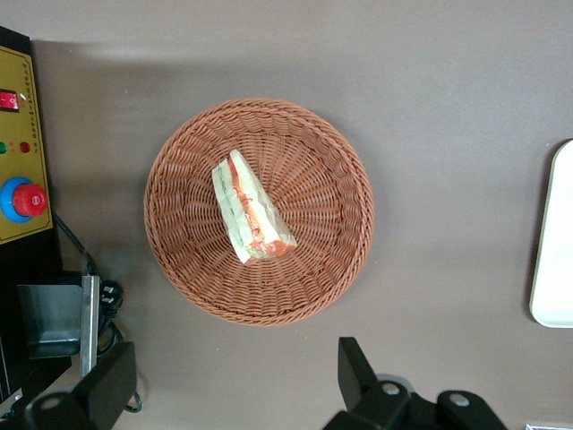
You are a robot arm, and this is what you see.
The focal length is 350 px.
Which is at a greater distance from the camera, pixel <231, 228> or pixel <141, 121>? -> Pixel <141, 121> is further away.
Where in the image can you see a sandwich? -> <250, 210>
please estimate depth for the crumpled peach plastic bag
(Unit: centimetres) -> I'd need a view that shows the crumpled peach plastic bag, and this one doesn't.
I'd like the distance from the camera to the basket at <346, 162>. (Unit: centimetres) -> It's 41.8cm away.
